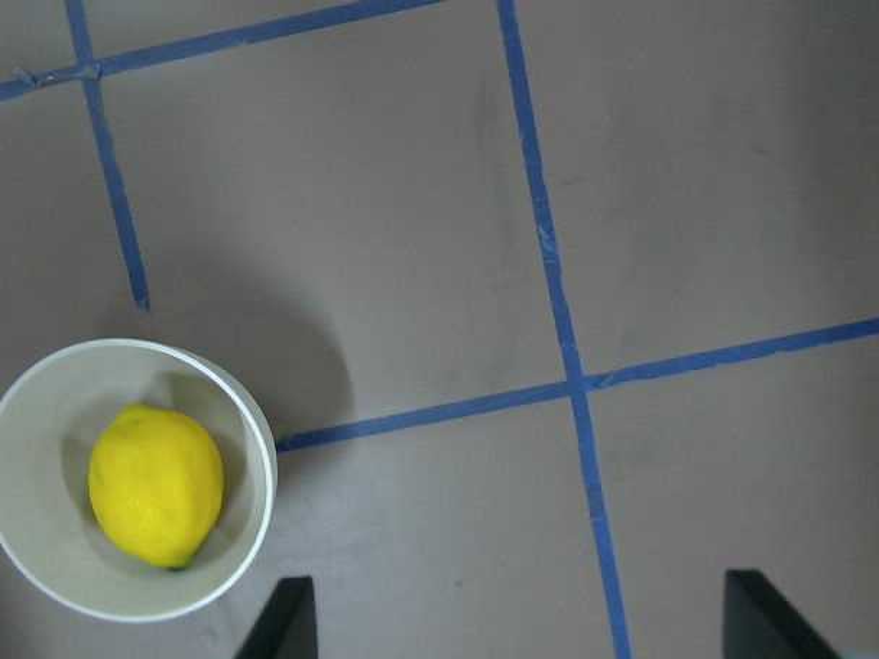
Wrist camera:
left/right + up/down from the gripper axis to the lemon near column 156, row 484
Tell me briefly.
Move 0.177m to the left and 0.037m down.
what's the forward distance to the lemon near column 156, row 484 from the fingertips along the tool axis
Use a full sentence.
Ignoring sideways offset, the lemon near column 156, row 484 is ahead of the fingertips along the gripper's axis by 0.193m.
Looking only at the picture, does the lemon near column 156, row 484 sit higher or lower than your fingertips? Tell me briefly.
In the picture, the lemon near column 156, row 484 appears higher than the fingertips.
